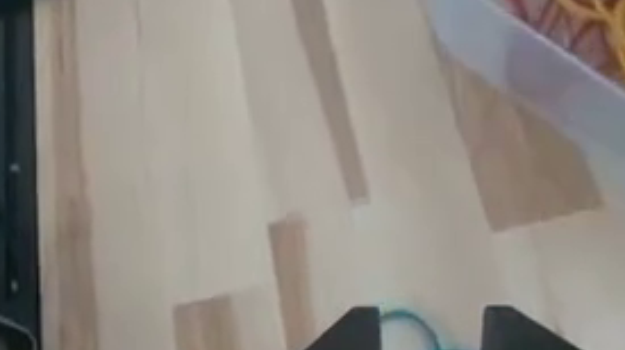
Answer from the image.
viewer distance to the surface at (260,217) (centimeters) = 31.0
the surface at (157,189) to the surface at (260,217) dist (centimeters) = 4.9
proximity winner the surface at (157,189) vs the surface at (435,321) = surface at (435,321)
